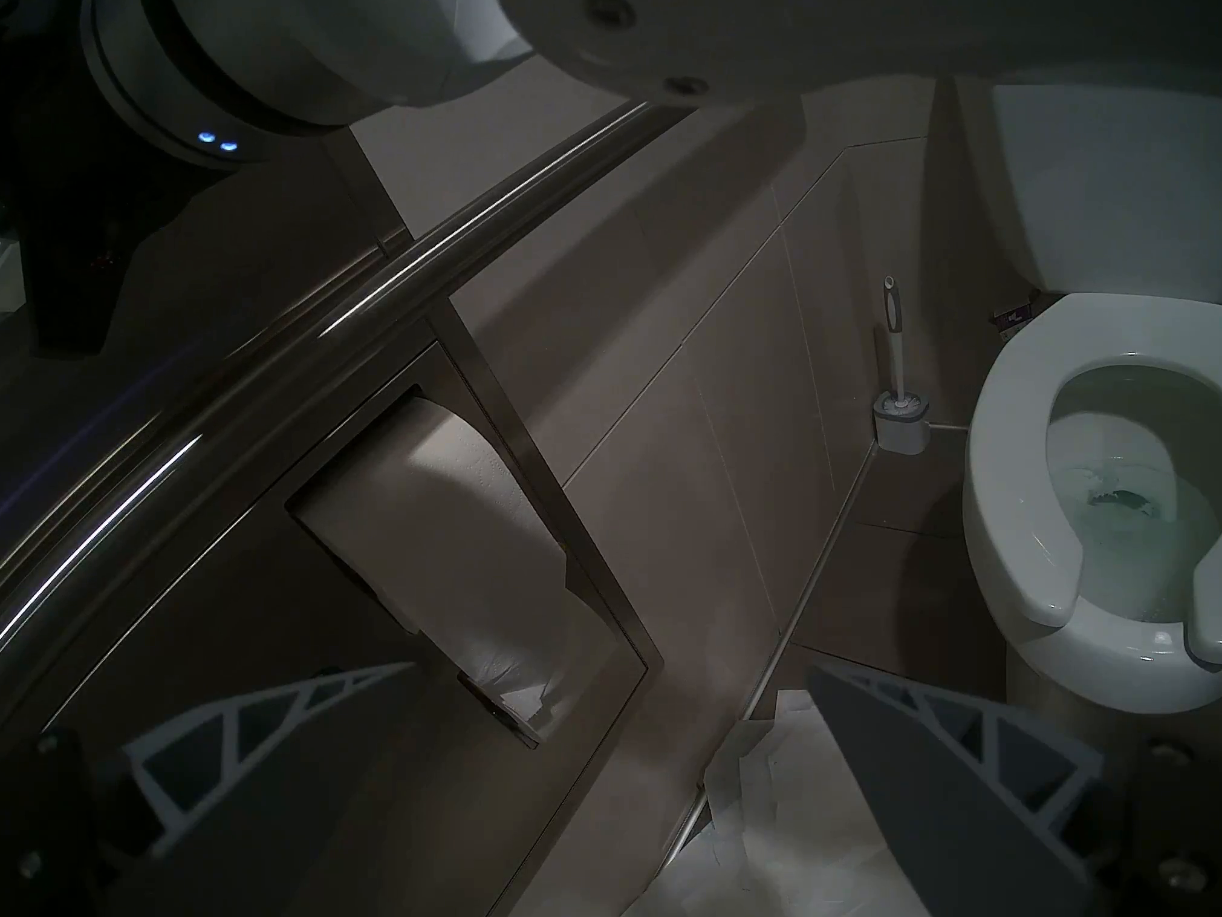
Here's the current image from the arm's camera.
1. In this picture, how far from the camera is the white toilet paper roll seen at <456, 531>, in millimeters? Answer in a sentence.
The camera sees the white toilet paper roll seen at <456, 531> at a depth of 397 millimeters.
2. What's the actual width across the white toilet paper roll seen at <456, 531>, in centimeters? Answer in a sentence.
For the white toilet paper roll seen at <456, 531>, the width is 12.6 centimeters.
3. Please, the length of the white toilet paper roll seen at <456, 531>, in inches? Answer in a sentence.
Measured end to end, the white toilet paper roll seen at <456, 531> is approximately 9.1 inches.
